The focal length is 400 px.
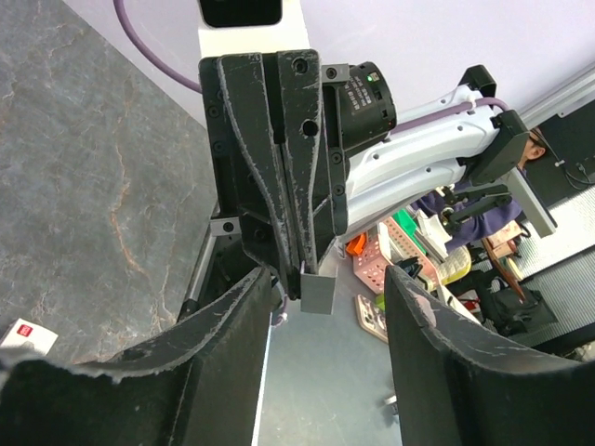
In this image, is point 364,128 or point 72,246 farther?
point 72,246

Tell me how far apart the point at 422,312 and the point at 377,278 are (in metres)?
0.778

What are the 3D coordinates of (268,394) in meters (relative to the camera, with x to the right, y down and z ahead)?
(-0.035, 0.207, 0.488)

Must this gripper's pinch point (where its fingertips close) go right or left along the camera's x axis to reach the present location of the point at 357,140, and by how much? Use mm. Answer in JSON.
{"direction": "right", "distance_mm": 35}

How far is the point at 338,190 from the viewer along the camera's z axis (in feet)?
0.736

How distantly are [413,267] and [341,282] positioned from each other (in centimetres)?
26.0

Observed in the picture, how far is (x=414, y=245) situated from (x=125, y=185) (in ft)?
2.369

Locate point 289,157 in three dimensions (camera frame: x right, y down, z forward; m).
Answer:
(-0.003, -0.030, 0.183)

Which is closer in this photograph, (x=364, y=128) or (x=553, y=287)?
(x=364, y=128)

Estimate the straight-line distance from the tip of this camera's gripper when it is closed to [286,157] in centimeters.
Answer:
6.2

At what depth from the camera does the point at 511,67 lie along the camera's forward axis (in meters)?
0.664

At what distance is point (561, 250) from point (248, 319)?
4456 millimetres

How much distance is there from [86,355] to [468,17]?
67.8cm

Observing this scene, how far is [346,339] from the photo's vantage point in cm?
69.1

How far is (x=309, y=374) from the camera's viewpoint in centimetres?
56.5

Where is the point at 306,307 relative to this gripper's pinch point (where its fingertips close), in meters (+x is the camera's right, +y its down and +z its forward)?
(-0.007, 0.014, 0.009)

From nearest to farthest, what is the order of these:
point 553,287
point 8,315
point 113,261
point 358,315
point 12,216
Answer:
point 8,315 → point 12,216 → point 113,261 → point 358,315 → point 553,287

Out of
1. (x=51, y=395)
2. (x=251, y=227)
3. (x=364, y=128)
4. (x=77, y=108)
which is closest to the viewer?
(x=51, y=395)

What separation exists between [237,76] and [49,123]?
36.0cm

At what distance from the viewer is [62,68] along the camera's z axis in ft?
1.717

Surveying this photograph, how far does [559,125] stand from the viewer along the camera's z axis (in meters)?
0.797

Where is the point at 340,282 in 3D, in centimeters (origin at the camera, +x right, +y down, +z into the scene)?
(8.7, 11.8, 79.1)

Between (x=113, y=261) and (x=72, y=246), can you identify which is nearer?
(x=72, y=246)

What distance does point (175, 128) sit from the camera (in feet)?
2.094

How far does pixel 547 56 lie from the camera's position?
0.650 meters

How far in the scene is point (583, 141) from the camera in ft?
2.590

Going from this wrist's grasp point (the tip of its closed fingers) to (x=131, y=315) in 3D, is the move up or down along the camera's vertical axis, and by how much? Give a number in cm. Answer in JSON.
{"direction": "down", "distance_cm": 7.2}
